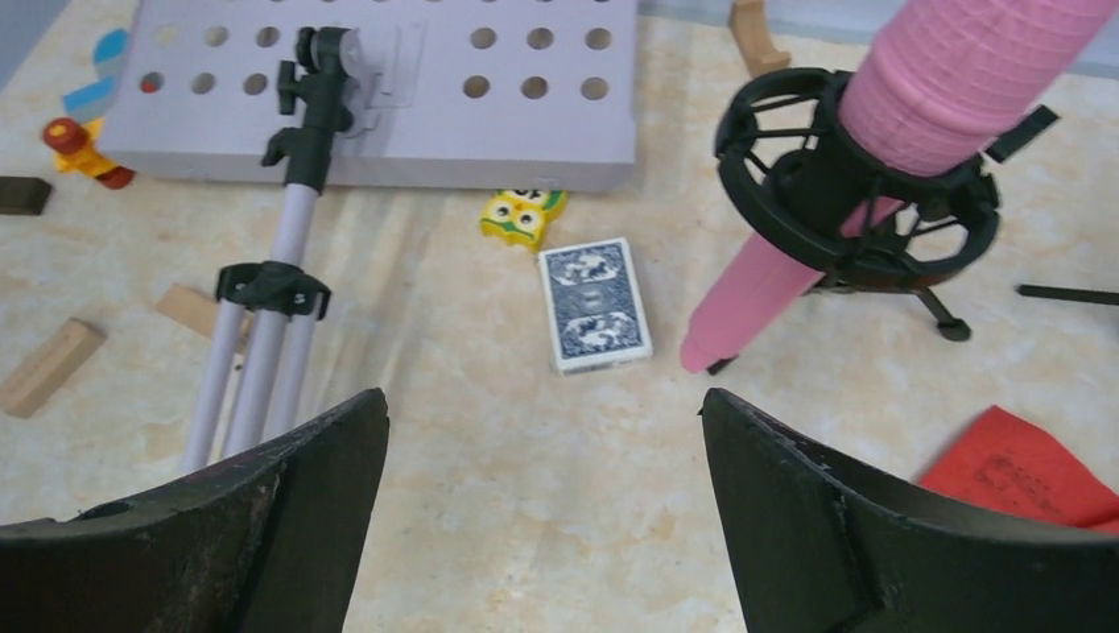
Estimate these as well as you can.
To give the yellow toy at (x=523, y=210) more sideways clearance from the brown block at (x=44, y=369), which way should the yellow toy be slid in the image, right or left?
right
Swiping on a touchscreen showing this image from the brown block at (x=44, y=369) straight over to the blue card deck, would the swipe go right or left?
right
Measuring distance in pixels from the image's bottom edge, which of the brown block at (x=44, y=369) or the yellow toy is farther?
the yellow toy
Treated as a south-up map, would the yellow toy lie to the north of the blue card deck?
no
